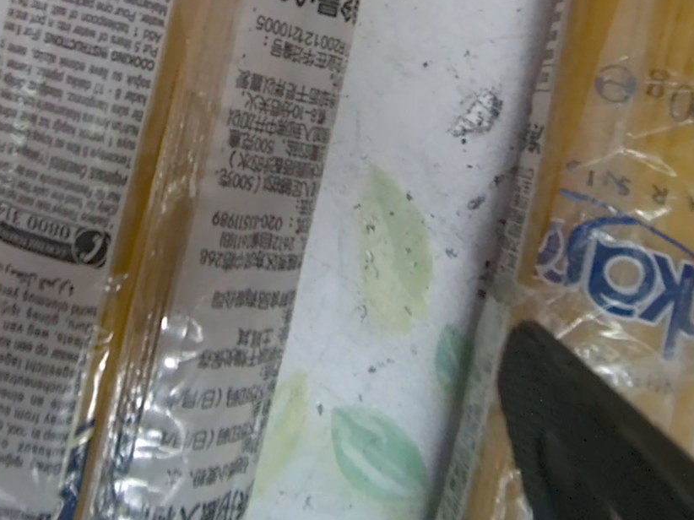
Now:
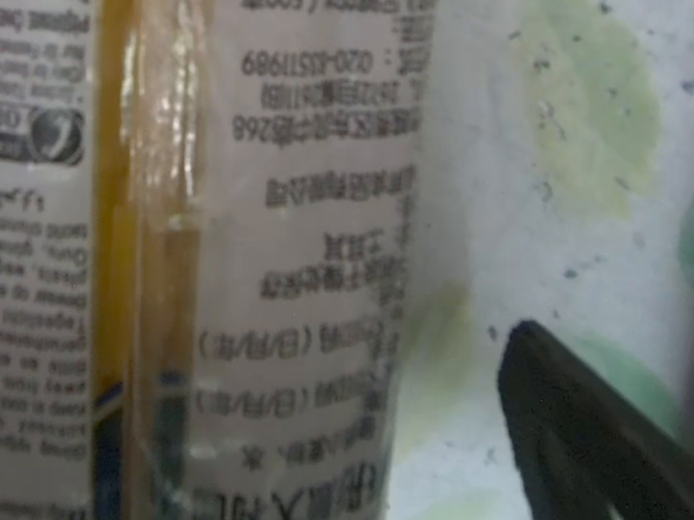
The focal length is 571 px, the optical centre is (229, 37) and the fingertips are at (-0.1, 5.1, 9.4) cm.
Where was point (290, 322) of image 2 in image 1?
[211, 384]
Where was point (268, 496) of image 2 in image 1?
[177, 507]
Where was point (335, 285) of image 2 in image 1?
[241, 362]
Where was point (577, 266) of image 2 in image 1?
[376, 364]
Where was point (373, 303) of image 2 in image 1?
[260, 377]
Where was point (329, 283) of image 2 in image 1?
[237, 360]
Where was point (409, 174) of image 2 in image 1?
[291, 295]
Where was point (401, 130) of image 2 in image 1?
[291, 267]
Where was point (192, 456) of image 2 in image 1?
[134, 474]
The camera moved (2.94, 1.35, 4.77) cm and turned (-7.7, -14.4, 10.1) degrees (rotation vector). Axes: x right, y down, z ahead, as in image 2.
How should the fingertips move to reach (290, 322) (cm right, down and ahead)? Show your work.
In image 1: (211, 384)
Lens distortion: small
With the camera's turn undone = (211, 384) rotated by (7.7, 14.4, -10.1) degrees = (406, 282)
Parallax in x = 406 − 290 = 116 px
Pixels from centre = 406 − 229 = 177 px
Depth = (focal length × move right − pixels from centre × move ahead) ÷ parallax = (571 × 2.94 − 177 × 4.77) ÷ 116 = (1678.74 − 844.29) ÷ 116 = 834.45 ÷ 116 = 7.2 cm
Right of the camera ≈ 0.8 cm
Down from the camera ≈ 3.4 cm
Offset = (right, down, depth) − fingertips = (0.8, 3.4, 7.2) − (-0.1, 5.1, 9.4) = (0.9, -1.7, -2.2) cm
Between the fingers? no
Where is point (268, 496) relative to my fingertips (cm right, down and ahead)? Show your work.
In image 1: (177, 507)
Lens distortion: small
With the camera's turn undone = (177, 507) rotated by (7.7, 14.4, -10.1) degrees = (391, 390)
Parallax in x = 391 − 268 = 123 px
Pixels from centre = 391 − 229 = 162 px
Depth = (focal length × move right − pixels from centre × move ahead) ÷ parallax = (571 × 2.94 − 162 × 4.77) ÷ 123 = (1678.74 − 772.74) ÷ 123 = 906 ÷ 123 = 7.4 cm
Right of the camera ≈ 0.5 cm
Down from the camera ≈ 5.6 cm
Offset = (right, down, depth) − fingertips = (0.5, 5.6, 7.4) − (-0.1, 5.1, 9.4) = (0.6, 0.5, -2.0) cm
Between the fingers? yes
